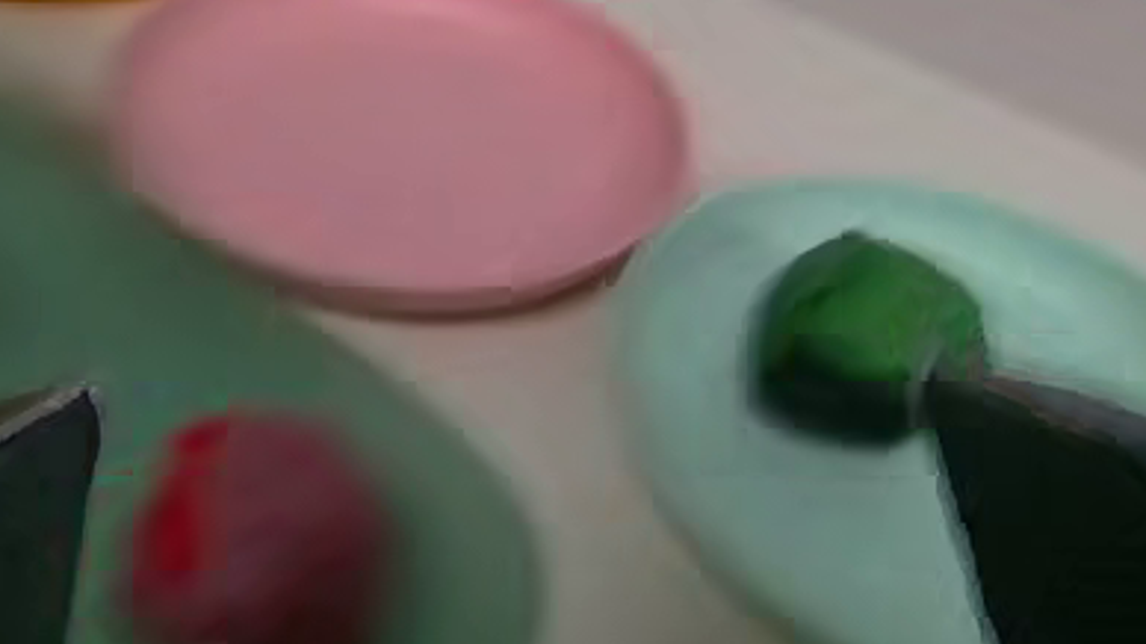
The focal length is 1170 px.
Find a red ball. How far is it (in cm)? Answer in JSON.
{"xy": [261, 527], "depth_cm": 21.3}
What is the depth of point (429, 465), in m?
0.293
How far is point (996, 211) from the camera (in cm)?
37.8
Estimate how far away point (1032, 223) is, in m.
0.374
